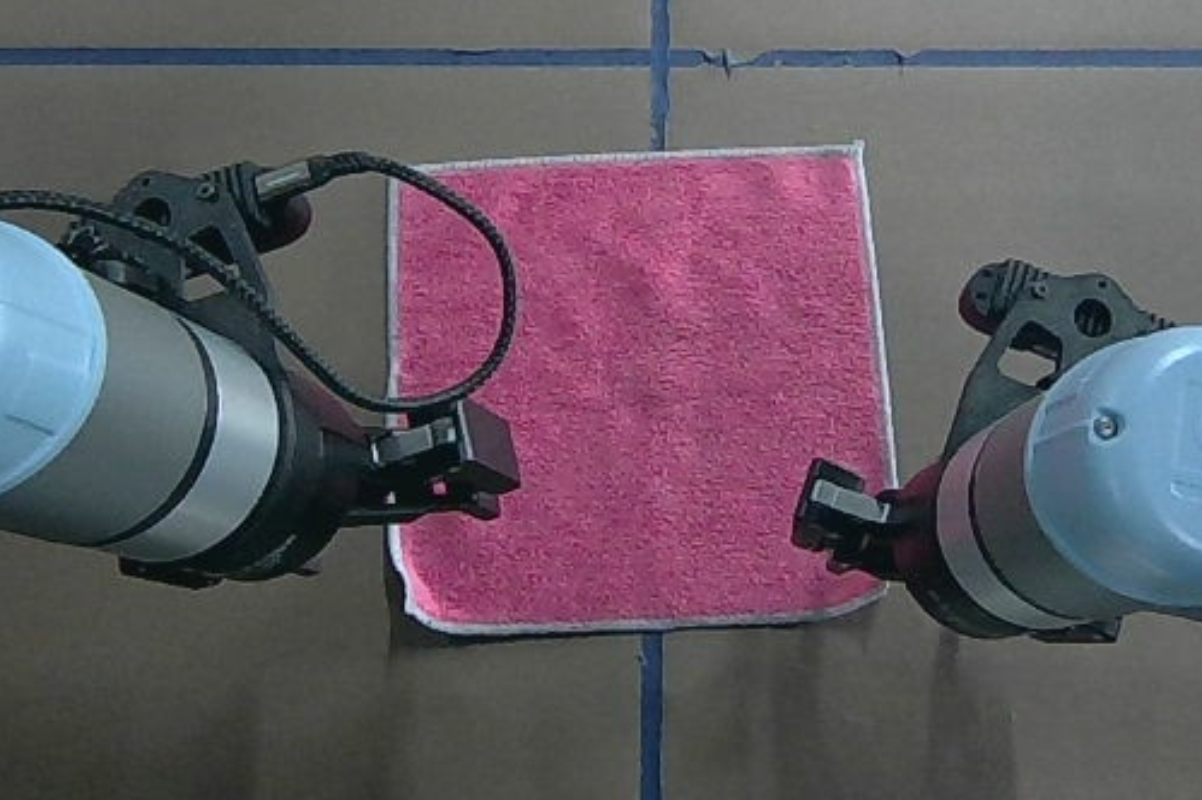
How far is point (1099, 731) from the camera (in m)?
0.78
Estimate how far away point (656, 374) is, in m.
0.83
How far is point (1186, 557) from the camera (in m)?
0.45
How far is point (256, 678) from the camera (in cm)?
78.6
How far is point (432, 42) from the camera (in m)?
0.90
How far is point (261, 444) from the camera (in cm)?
52.0
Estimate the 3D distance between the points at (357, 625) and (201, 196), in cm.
29.0
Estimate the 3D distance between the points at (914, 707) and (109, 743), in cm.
37.0
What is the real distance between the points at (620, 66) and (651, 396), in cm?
18.3
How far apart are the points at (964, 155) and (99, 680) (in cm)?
49.7
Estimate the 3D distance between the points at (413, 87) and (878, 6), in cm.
25.3
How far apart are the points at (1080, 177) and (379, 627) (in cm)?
41.9
